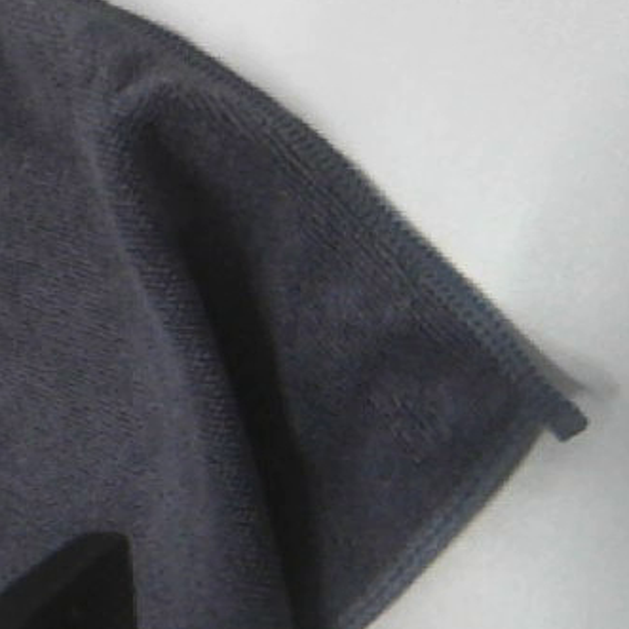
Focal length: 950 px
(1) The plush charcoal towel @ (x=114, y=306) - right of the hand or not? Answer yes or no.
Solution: No
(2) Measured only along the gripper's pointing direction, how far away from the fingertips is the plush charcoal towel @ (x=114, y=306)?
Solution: 11 centimetres
